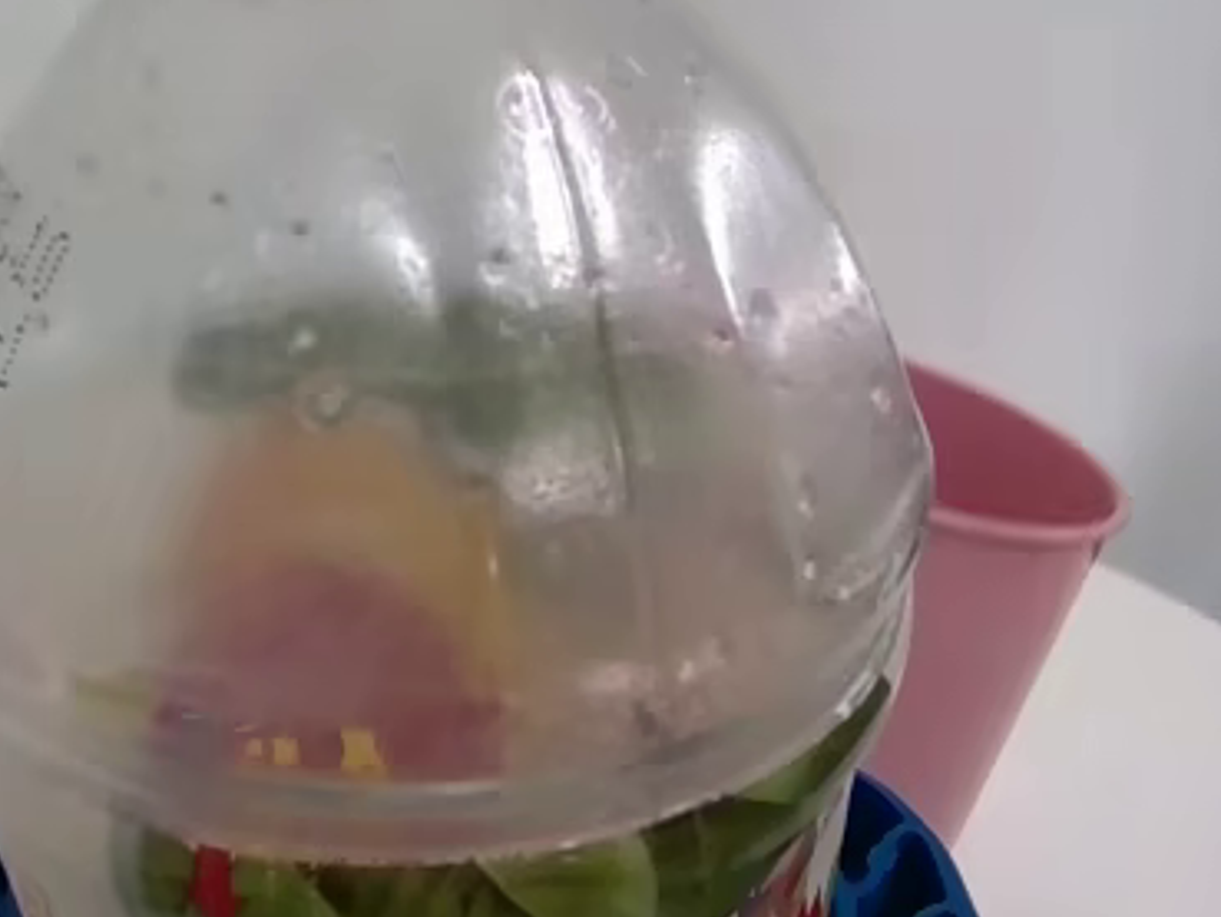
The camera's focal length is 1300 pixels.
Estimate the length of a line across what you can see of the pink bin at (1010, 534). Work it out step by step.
Real span ≈ 13.8 cm
Opposite edges: (980, 789), (1022, 411)
Apparent span = √((1022 - 980)² + (789 - 411)²) = 380 px
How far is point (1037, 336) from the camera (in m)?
0.73
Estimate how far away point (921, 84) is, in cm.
54.1
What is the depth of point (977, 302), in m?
0.66
